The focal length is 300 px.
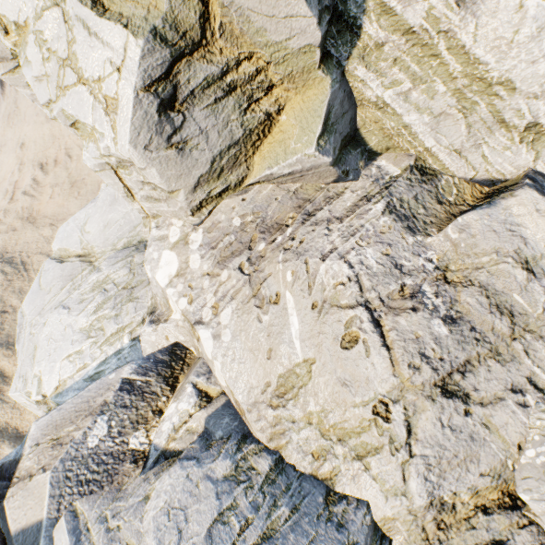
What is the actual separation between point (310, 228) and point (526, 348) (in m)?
5.49

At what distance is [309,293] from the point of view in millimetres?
6963

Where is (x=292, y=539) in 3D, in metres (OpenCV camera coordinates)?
(0.36, 4.73, 5.27)

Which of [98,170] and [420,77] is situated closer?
[420,77]

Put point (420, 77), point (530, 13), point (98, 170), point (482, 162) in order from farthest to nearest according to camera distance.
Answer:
point (98, 170)
point (482, 162)
point (420, 77)
point (530, 13)

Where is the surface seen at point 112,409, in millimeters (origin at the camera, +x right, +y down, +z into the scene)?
(-3995, 3421, 7454)

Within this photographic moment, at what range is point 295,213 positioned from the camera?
805 centimetres

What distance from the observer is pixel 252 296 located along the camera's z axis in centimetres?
750

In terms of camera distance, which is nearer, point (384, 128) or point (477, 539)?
point (477, 539)

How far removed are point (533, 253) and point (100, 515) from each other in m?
11.0

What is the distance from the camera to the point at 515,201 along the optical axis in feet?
22.0

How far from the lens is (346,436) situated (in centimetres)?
610

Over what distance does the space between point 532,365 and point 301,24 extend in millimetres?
8588

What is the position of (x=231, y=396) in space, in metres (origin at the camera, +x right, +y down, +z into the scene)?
(-1.01, 3.00, 7.23)

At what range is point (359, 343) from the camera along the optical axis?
6.37 m

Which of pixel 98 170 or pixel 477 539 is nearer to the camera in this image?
pixel 477 539

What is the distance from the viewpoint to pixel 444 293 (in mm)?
6703

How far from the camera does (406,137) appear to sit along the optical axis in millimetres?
7559

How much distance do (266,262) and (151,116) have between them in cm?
419

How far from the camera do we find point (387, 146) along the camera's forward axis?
8.02 m

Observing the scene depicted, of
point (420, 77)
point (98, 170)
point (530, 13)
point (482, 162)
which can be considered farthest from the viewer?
point (98, 170)

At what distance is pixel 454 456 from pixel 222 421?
16.0 ft

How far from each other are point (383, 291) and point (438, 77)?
5053 mm
